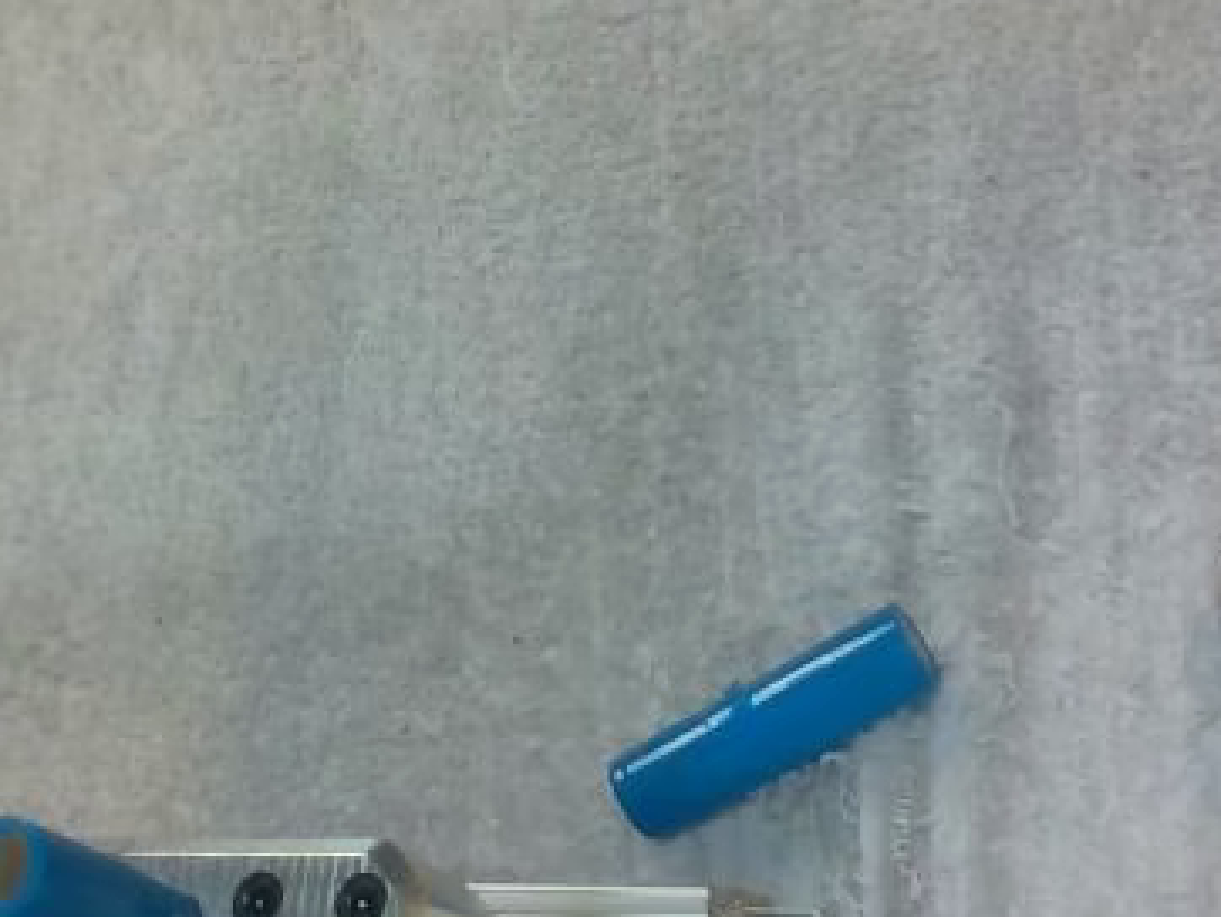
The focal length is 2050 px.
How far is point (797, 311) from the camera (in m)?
0.44
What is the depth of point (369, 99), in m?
0.51
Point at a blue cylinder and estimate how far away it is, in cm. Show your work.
Pixel: (871, 669)
Opposite edges: (620, 807), (922, 642)
Apparent size = √((922 − 620)² + (807 − 642)²) = 344 px
True size ≈ 6.6 cm
Depth = focal length × true size / apparent size = 2050 × 6.6 / 344 = 39.3 cm
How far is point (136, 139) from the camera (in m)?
0.54
